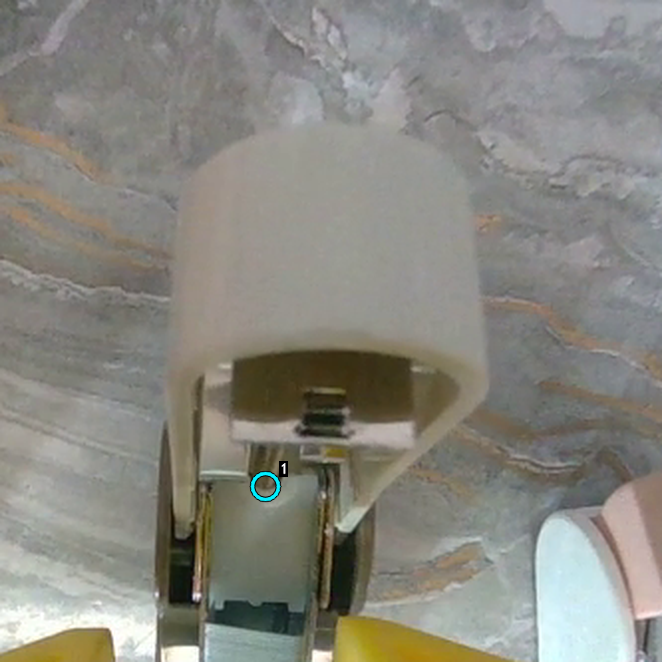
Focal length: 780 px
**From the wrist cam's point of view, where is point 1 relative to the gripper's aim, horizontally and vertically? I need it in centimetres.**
right: 0.5; up: 1.8

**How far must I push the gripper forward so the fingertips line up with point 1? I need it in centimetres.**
1.1

